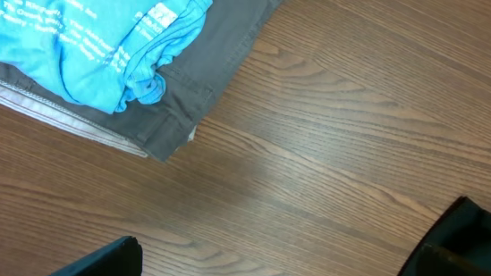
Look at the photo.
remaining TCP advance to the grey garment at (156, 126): 21 cm.
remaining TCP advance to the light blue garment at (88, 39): 22 cm.
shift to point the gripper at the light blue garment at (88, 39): 18 cm left, 5 cm up.
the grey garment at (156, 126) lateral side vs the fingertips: Left.
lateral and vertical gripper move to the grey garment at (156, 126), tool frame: 13 cm left, 4 cm down.
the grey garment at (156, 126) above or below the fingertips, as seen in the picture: Above.
